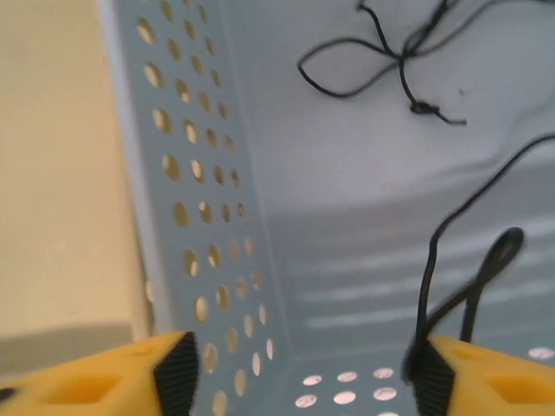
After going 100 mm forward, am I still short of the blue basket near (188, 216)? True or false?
false

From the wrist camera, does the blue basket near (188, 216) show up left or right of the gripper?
left

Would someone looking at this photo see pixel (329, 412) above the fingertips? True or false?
false

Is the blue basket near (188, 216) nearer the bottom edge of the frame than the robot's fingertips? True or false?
false

